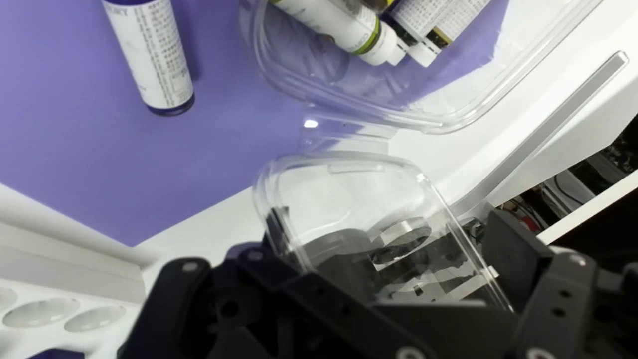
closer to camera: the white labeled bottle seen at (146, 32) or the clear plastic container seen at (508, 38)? The white labeled bottle
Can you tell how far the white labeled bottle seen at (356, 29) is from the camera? 181 mm
